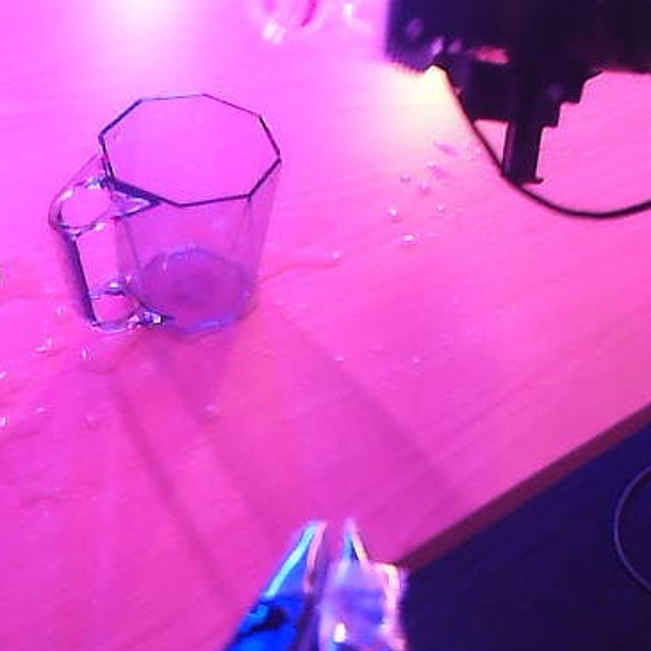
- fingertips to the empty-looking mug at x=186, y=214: 281 mm
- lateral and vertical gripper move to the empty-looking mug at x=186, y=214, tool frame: 92 mm left, 86 mm down
